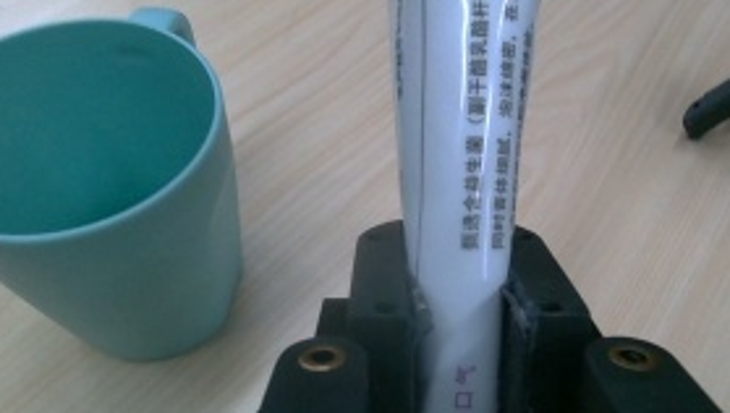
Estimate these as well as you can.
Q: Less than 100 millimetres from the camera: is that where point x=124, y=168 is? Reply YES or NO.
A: NO
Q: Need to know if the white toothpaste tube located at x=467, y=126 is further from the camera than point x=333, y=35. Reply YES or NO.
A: NO
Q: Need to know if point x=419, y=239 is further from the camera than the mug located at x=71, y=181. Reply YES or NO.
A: NO
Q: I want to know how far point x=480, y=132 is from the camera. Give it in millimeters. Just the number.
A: 80
